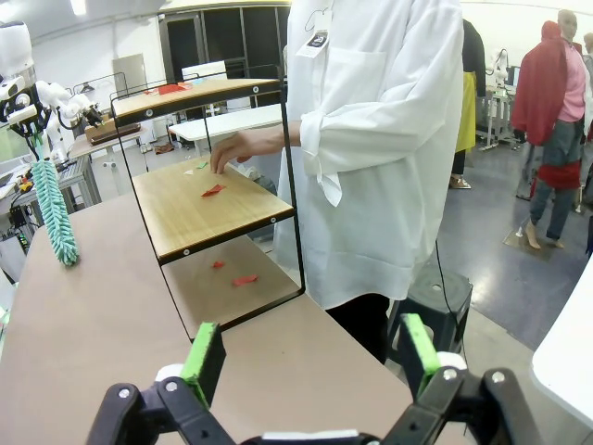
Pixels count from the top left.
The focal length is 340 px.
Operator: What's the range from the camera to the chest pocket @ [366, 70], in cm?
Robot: 47.1 centimeters
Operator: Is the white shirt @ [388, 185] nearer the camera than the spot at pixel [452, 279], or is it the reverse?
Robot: The white shirt @ [388, 185]
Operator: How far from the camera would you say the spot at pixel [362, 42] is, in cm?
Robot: 46.5 centimeters
